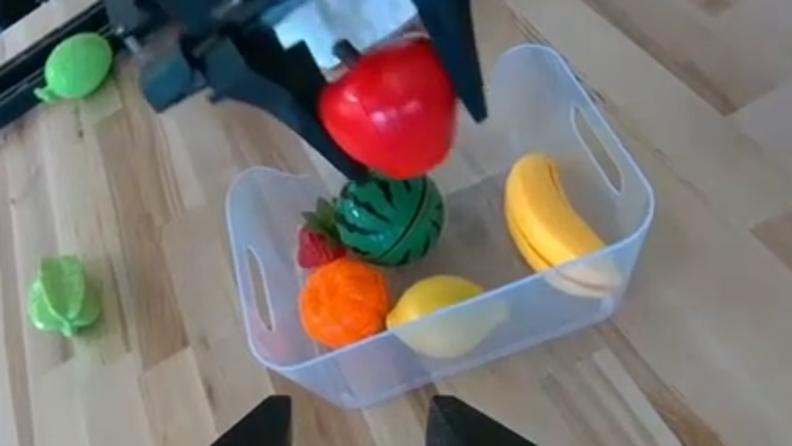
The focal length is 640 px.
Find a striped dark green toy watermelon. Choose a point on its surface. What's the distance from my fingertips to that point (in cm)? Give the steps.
Where the fingertips would meet: pixel (372, 430), depth: about 11.0 cm
Striped dark green toy watermelon: pixel (388, 218), depth: about 34.2 cm
Forward = object depth - fingertip depth = 34.2 - 11.0 = 23.2 cm
Right of the fingertips: about 3.0 cm
Down from the fingertips: about -7.4 cm
Total distance = sqrt(forward^2 + right^2 + down^2) = sqrt(23.2^2 + 3.0^2 + (-7.4)^2) = 24.5 cm
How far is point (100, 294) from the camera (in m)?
0.48
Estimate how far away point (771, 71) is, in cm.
36.0
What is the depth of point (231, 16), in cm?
24.9
